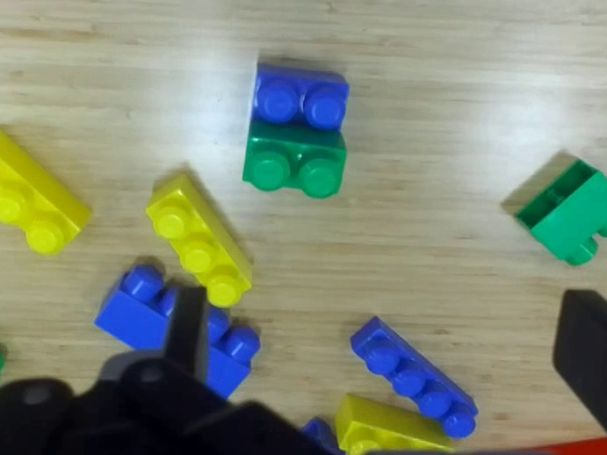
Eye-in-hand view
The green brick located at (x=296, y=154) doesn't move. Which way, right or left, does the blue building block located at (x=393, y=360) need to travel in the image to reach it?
left
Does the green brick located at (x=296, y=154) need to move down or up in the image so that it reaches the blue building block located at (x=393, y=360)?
down
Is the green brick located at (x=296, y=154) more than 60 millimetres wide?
No
